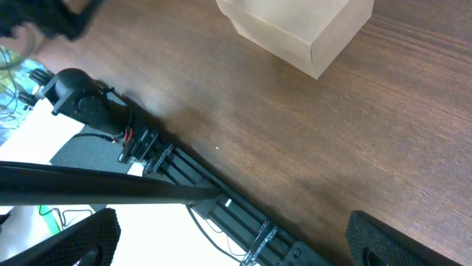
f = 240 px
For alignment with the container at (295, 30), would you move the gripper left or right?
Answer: Confirmed: right.
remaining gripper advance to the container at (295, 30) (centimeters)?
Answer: Roughly 27 cm ahead of the tips.
